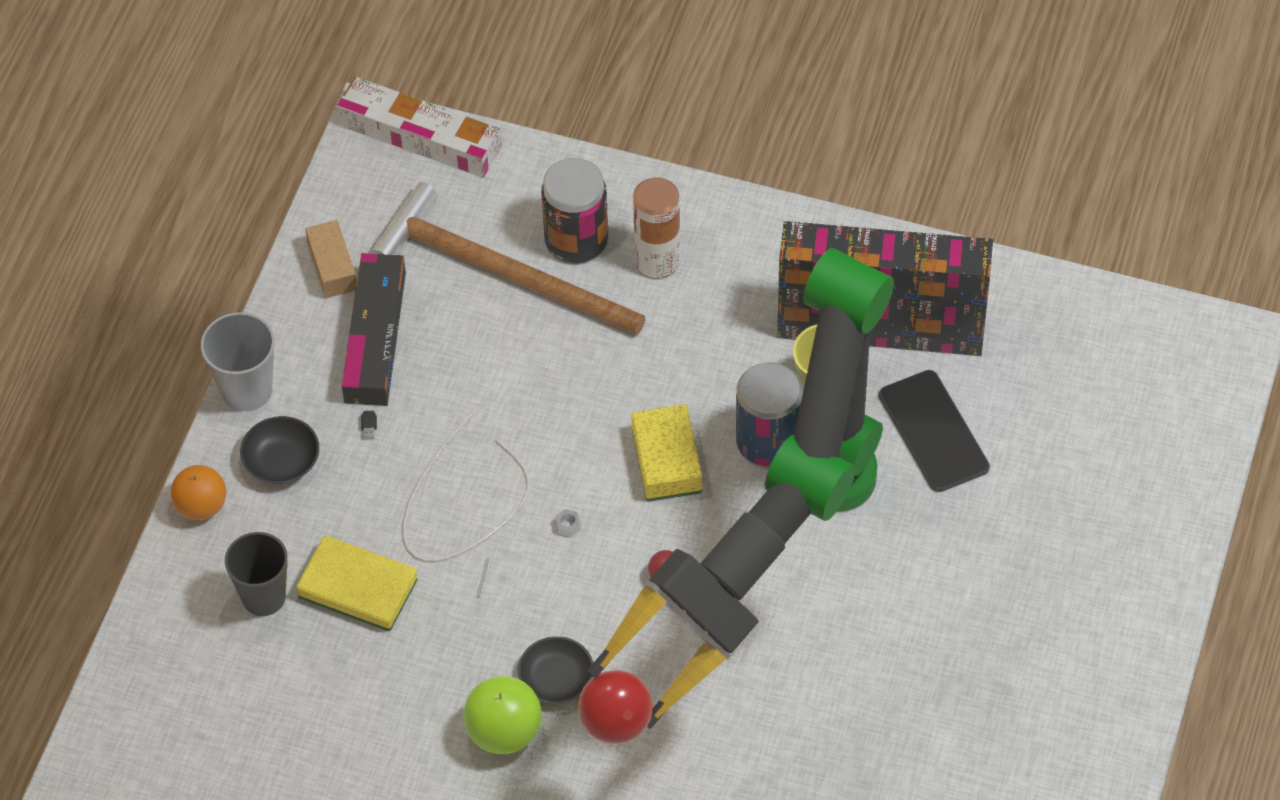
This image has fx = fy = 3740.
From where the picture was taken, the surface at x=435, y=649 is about 4.09 meters away.
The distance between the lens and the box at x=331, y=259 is 4.33 meters.
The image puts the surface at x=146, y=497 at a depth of 5.08 meters.
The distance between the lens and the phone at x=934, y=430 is 4.22 meters.
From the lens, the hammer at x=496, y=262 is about 4.33 meters away.
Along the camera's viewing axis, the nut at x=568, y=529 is 4.15 meters out.
